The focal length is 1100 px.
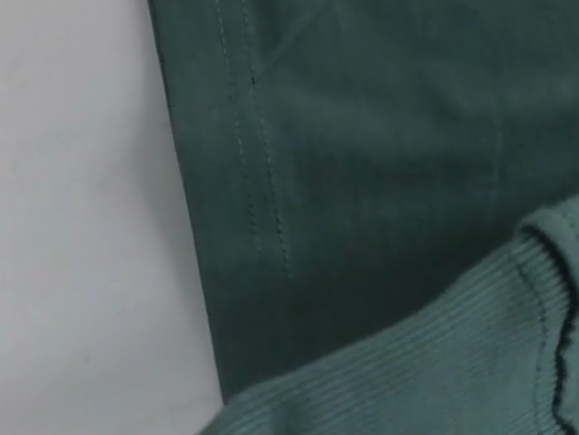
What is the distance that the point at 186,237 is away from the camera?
10.76 inches

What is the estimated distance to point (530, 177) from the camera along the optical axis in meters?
0.282

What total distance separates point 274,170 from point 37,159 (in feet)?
0.195

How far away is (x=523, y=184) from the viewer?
282 mm

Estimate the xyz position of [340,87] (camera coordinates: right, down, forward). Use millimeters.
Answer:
(13, -33, 281)

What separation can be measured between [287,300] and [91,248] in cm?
5.1

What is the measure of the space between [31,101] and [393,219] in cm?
9.5

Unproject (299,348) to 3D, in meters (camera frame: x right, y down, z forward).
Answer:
(0.002, 0.033, 0.276)

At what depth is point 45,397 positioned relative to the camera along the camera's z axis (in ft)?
0.890

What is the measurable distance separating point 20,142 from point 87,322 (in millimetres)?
48

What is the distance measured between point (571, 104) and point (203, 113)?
0.302 ft

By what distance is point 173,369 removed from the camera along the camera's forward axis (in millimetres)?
271

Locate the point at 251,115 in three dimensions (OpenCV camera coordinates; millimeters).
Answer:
(-10, -25, 278)

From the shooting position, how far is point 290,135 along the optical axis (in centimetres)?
27.8

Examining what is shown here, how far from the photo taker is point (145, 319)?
272 mm

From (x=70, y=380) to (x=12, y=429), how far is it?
0.019 metres

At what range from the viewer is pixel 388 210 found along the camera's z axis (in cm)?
27.9

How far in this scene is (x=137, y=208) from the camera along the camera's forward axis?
0.896 ft
